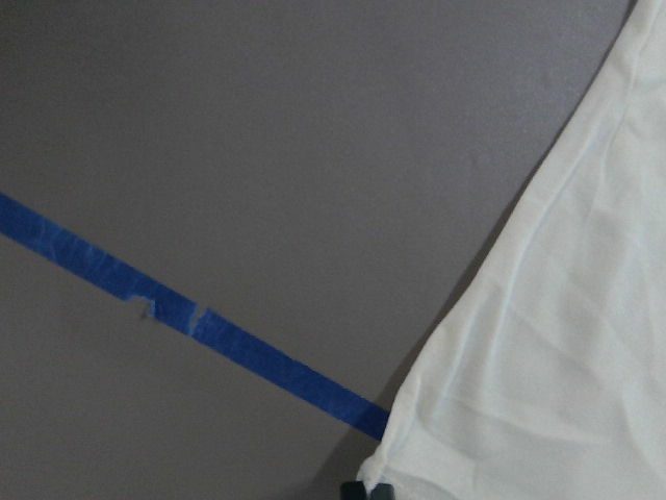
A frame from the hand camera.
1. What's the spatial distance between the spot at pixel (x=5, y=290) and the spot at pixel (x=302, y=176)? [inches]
Approximately 3.7 in
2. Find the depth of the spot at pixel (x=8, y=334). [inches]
Approximately 5.6 in
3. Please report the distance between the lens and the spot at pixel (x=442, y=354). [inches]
Approximately 6.6 in
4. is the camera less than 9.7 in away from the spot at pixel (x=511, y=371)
Yes
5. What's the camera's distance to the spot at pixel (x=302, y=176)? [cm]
Approximately 15.6 cm
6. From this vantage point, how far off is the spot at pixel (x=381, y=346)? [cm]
Approximately 16.3 cm
